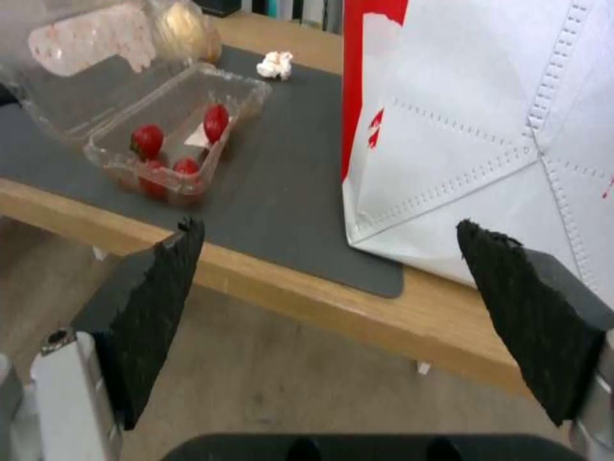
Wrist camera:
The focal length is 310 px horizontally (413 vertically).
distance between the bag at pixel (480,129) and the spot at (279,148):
21.4 cm
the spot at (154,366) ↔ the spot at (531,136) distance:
22.2 cm
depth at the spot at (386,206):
24.4 cm
